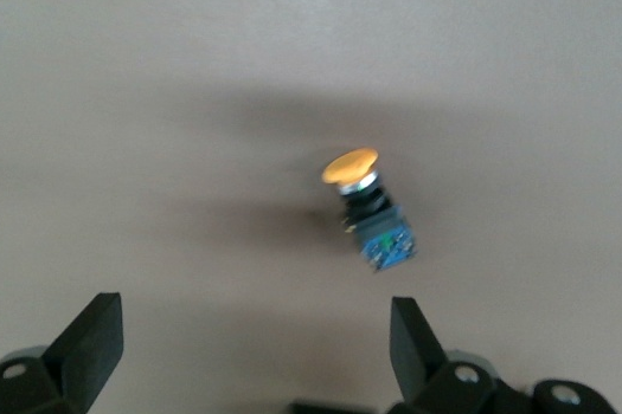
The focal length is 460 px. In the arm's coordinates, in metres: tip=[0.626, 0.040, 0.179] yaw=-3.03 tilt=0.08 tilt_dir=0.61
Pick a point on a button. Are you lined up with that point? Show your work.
Button: at (367, 206)
Where the gripper would land: (289, 185)
Error right in the image ≈ 0.054 m
Error up in the image ≈ -0.007 m
Image right, in the arm's axes = (cos(yaw), sin(yaw)) = (cos(-3.03), sin(-3.03)) = (-0.994, -0.111)
Image up, in the arm's axes = (-sin(yaw), cos(yaw)) = (0.111, -0.994)
Move = error right × image right + error up × image up = 0.054 × (-0.994, -0.111) + (-0.007) × (0.111, -0.994) = (-0.054, 0.001) m
New position = tip + move = (0.626, 0.040) + (-0.054, 0.001) = (0.572, 0.041) m
Length of the move = √((-0.054)² + 0.001²) = 0.054 m
Lined up (within 0.02 m)? 0.054 ≥ 0.02, so no
